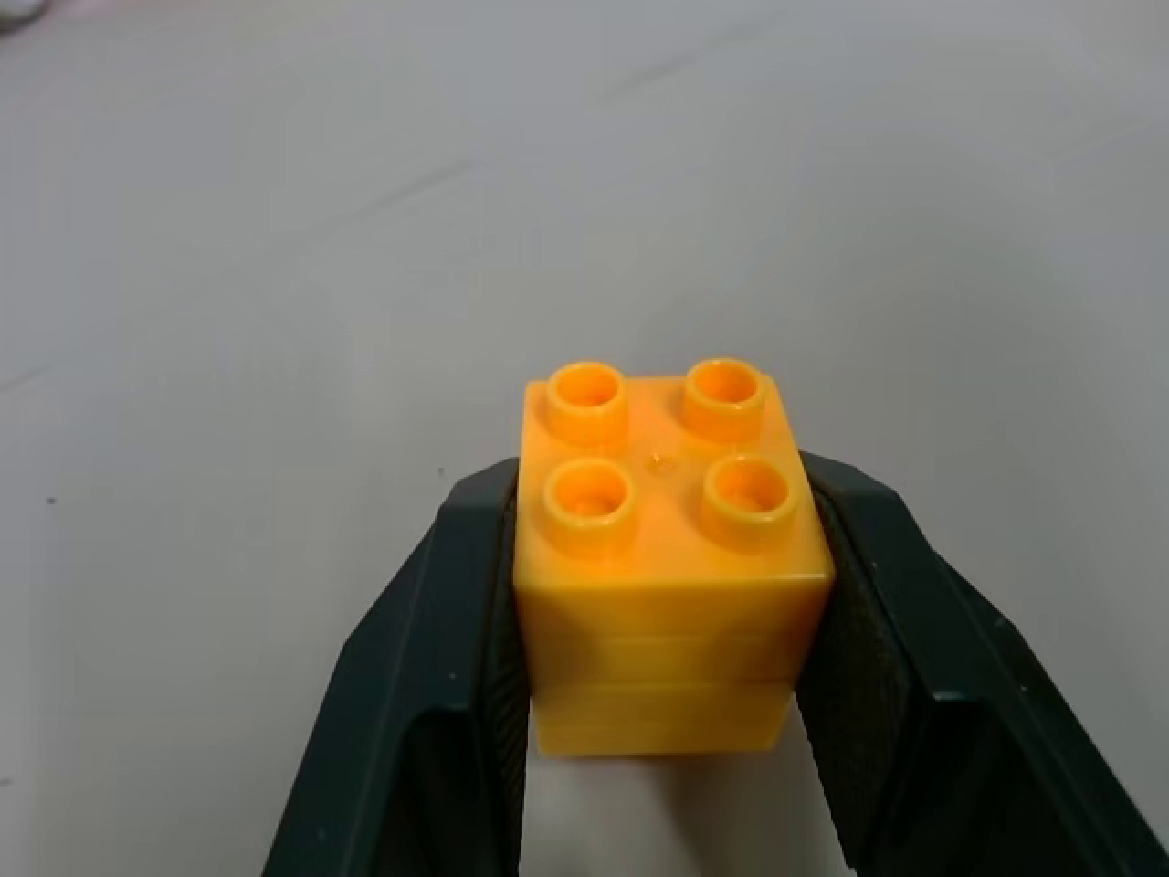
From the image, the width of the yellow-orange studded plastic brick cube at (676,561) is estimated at 3 cm.
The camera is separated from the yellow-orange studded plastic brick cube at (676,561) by 7 cm.
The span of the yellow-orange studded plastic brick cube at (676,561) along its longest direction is 5 cm.
